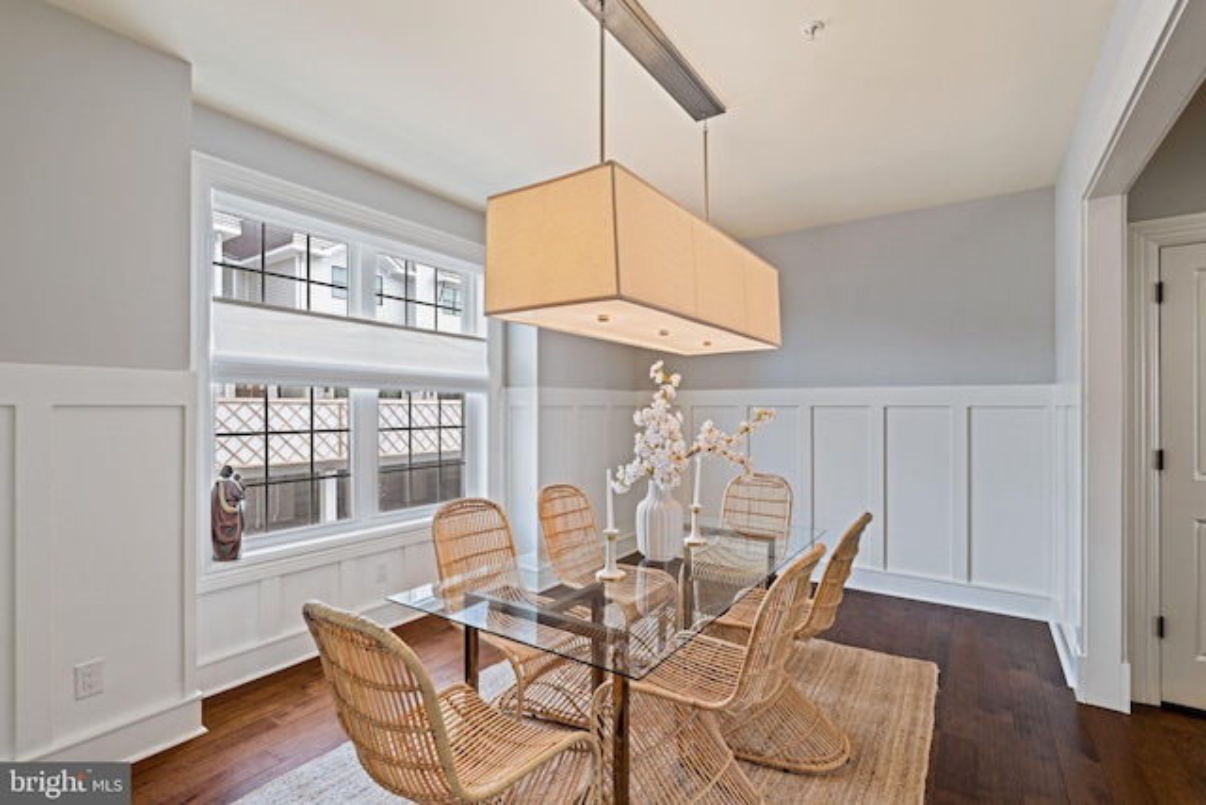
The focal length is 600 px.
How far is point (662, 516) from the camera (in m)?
2.350
